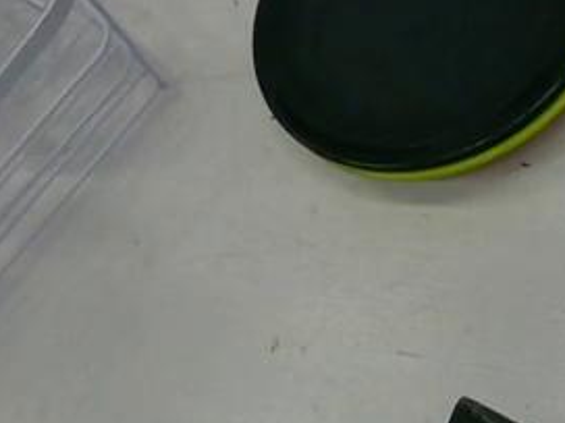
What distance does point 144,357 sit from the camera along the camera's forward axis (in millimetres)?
402

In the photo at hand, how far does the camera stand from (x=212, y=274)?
39.7cm

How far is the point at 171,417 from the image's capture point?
38.4 cm

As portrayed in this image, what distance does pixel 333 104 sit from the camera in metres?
0.361

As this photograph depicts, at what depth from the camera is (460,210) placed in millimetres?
349

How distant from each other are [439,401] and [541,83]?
128 millimetres

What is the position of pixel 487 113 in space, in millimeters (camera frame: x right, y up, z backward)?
(78, 37, -328)

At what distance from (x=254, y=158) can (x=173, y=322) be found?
0.090 meters

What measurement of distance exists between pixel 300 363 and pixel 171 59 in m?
0.187

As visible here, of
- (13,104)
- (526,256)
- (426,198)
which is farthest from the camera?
(13,104)

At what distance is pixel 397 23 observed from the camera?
36.4cm

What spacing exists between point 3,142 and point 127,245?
13.1cm

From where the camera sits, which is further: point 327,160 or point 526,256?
point 327,160

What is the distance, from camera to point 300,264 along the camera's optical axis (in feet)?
1.235

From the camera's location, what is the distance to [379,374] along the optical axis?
344 mm

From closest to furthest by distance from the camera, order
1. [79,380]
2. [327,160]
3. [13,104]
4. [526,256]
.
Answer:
1. [526,256]
2. [327,160]
3. [79,380]
4. [13,104]

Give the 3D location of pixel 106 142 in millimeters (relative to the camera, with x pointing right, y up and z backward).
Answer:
(-98, 38, -455)

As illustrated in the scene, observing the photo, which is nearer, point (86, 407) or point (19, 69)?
point (19, 69)

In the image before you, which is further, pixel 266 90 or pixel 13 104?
pixel 13 104

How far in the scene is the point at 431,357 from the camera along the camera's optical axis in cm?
33.6

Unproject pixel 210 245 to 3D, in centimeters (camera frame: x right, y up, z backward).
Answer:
(-3.6, -1.7, -40.2)

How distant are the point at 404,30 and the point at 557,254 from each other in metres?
0.114

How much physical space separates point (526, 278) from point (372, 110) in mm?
93
